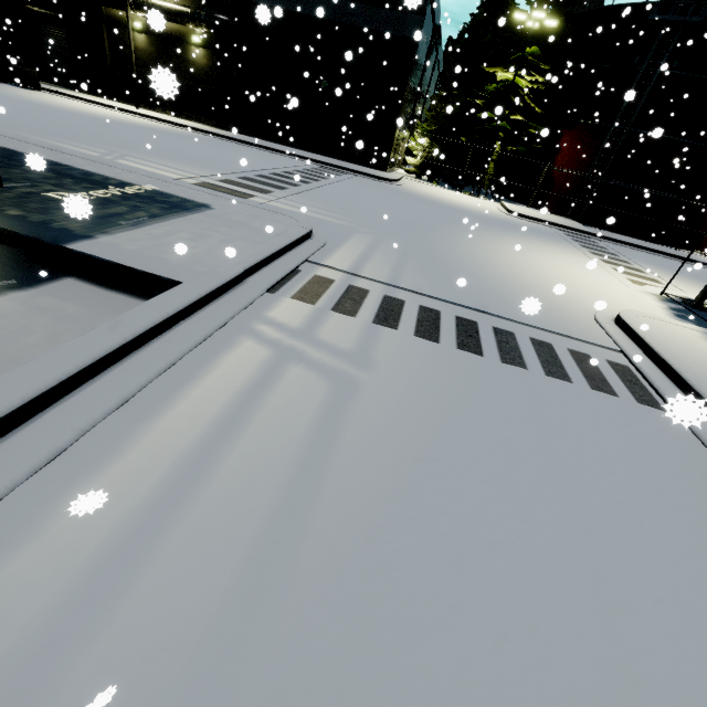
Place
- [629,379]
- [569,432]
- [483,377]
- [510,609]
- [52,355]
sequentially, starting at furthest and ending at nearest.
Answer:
[629,379], [483,377], [569,432], [52,355], [510,609]

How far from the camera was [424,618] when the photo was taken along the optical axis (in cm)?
228

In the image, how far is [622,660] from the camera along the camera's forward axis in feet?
7.59

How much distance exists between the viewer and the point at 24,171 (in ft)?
24.7

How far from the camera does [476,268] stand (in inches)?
383

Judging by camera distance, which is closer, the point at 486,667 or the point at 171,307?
the point at 486,667

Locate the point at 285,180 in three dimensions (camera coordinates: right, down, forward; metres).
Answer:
(-2.92, -7.44, 15.21)

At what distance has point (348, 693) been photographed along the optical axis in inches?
74.7

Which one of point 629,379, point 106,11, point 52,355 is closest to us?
point 52,355

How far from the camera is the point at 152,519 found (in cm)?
242

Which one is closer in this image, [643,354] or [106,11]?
[643,354]

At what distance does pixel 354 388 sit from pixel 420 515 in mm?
1631

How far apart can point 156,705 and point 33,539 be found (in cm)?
125

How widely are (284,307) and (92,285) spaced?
2792mm

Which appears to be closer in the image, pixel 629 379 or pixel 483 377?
pixel 483 377

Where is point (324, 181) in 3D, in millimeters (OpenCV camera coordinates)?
(-1432, -8405, 17297)

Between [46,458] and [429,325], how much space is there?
5.13m

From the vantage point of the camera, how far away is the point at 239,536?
2.46 m

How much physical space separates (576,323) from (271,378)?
22.9 ft

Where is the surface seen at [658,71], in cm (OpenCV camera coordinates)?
(1859, -1718, 2152)

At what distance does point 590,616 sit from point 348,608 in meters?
1.76

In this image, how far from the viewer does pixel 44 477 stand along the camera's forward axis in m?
2.50

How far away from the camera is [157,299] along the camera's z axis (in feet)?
13.9
